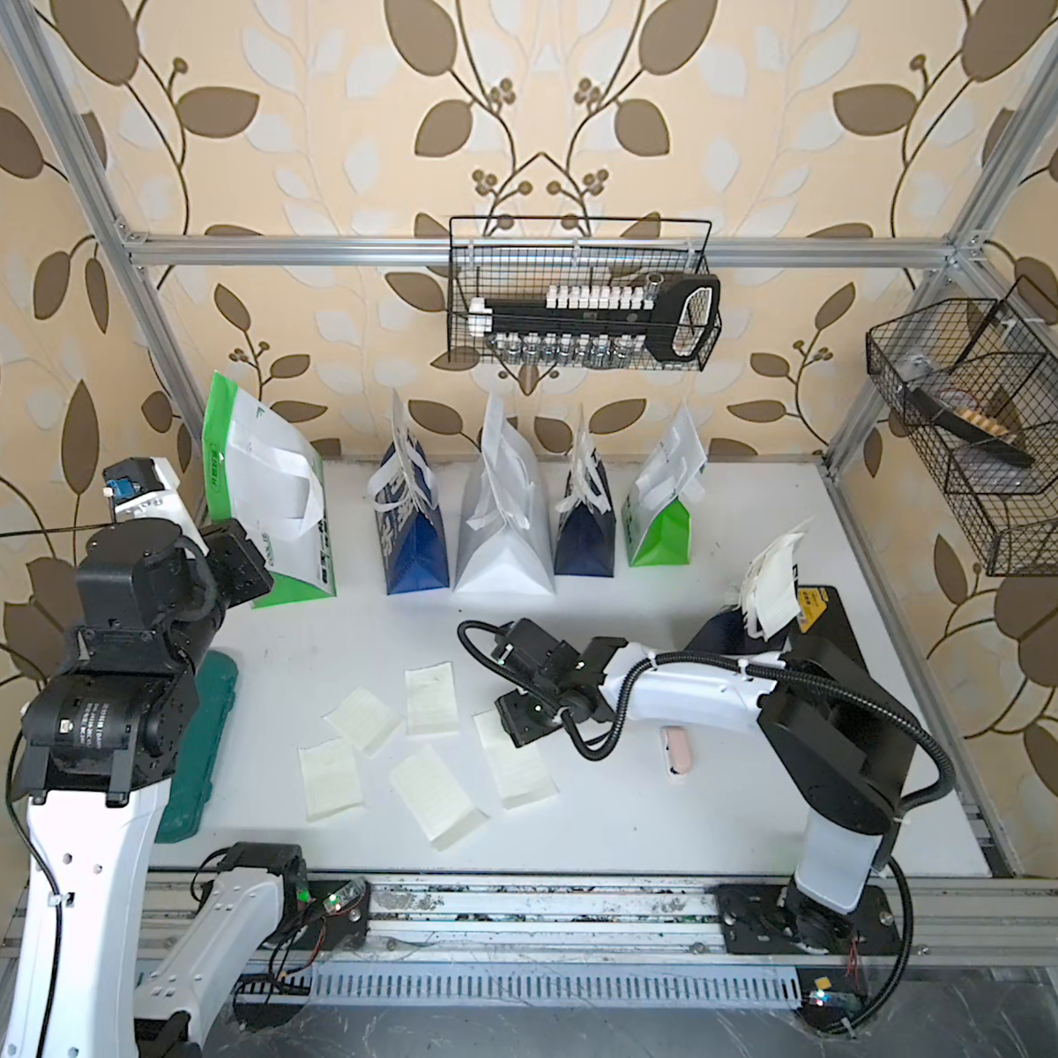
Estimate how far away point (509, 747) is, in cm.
88.6
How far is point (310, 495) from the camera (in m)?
0.741
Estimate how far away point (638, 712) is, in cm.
62.1
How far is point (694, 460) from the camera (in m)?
0.893
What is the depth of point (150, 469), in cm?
51.7
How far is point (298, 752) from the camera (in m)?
0.882
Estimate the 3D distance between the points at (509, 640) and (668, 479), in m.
0.397
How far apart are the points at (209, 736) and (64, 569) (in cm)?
29.5
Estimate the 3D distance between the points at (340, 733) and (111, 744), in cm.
53.9
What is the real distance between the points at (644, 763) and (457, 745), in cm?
25.3
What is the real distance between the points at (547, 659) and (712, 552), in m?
0.500
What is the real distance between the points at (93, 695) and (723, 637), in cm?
76.8
